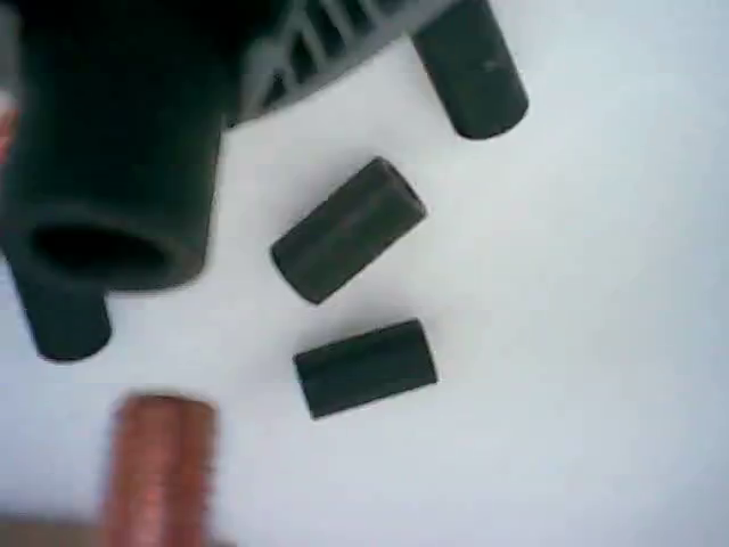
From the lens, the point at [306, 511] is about 21.2 cm away.
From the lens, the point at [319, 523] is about 20.7 cm away.
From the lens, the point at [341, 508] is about 20.9 cm away.
